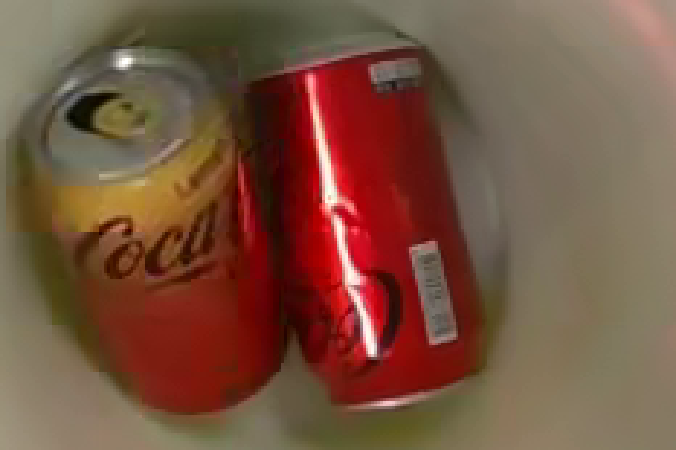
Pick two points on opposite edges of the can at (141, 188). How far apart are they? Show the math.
Actual size ≈ 11.8 cm
Endpoints: (109, 51), (194, 416)
Size in pixels = √((194 - 109)² + (416 - 51)²) = 375 px
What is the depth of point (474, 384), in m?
0.364
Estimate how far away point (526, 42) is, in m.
0.308
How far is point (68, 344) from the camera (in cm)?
36.2
